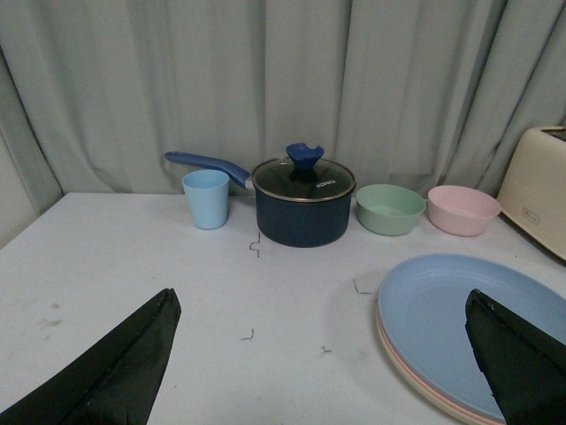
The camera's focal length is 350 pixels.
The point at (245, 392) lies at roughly 349 mm from the camera.
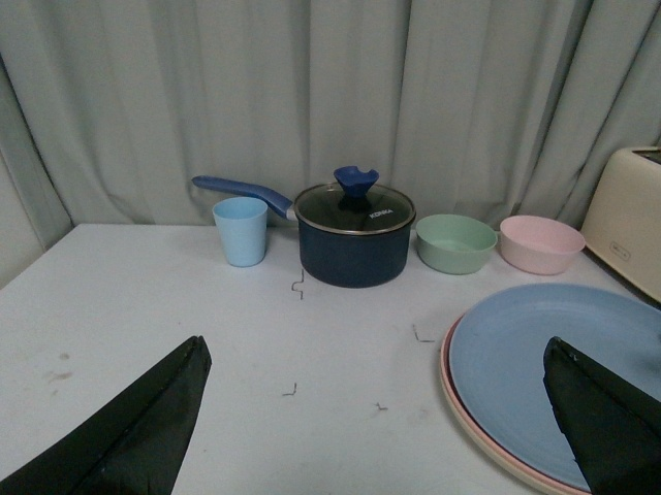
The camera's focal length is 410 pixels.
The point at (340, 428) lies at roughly 372 mm from the camera.
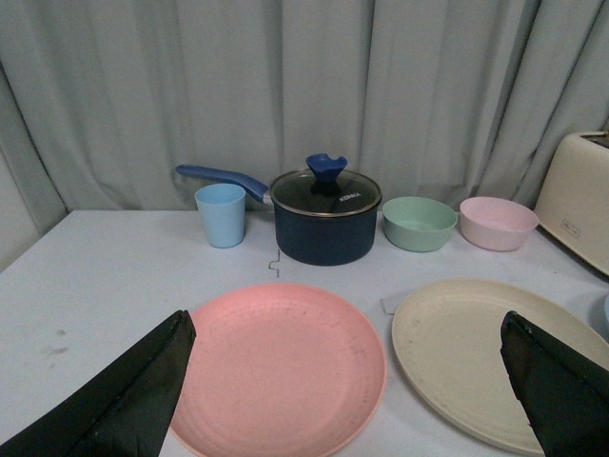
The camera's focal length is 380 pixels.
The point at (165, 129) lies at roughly 598 mm from the camera.
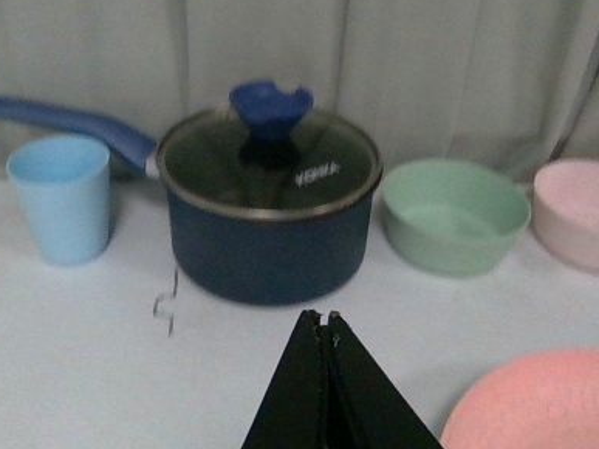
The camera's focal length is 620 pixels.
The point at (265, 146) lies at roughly 461 mm from the camera.
